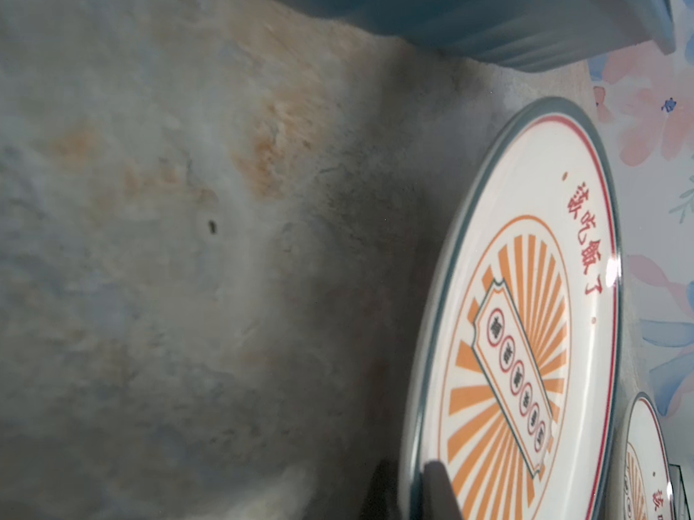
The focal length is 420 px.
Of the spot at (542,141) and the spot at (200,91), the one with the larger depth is the spot at (542,141).
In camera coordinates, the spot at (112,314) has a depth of 0.075m.
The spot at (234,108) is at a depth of 0.093m.
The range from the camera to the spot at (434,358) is 0.085m.
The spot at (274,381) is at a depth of 0.094m.
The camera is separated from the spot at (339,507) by 0.102m.
